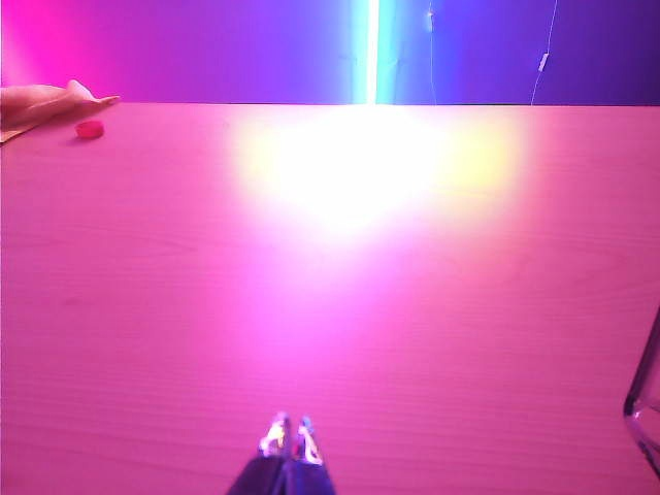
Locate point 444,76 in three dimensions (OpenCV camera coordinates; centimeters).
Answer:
(38.8, -62.9, 171.7)

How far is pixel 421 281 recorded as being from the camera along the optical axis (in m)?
0.341

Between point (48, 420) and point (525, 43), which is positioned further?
point (525, 43)

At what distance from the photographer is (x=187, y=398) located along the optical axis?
25.9 cm

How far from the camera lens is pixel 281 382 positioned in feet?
0.877

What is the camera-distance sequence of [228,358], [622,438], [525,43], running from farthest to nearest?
1. [525,43]
2. [228,358]
3. [622,438]

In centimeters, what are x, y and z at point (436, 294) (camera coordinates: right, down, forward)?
(6.9, 3.2, 32.8)

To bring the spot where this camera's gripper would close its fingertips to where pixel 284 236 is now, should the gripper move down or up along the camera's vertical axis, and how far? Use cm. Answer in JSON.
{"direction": "up", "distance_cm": 4.8}

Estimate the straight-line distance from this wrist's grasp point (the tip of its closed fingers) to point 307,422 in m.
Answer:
0.159

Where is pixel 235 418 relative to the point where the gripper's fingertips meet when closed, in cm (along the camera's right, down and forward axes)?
(-4.5, 5.2, 15.3)

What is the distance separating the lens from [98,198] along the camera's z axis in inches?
17.83

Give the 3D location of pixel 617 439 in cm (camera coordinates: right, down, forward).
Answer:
(13.8, 9.5, 23.3)

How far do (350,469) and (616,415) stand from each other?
0.142 m

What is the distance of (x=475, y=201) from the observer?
43.6 cm

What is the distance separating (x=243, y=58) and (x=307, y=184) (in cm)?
143.9

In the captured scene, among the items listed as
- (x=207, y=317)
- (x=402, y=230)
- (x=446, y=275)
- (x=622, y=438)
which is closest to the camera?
(x=622, y=438)

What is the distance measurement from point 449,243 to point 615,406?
0.549 feet

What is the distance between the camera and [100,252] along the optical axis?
378mm

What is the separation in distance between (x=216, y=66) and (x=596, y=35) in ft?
4.410

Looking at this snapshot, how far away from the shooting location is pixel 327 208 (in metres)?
0.431

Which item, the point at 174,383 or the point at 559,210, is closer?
the point at 174,383

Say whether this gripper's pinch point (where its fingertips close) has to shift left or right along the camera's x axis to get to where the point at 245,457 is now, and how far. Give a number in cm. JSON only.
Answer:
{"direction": "left", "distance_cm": 3.6}

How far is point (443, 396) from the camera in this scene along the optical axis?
257 mm

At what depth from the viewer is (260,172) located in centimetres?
49.6

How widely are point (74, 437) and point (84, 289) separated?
0.129 metres

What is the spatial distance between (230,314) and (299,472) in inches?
9.60
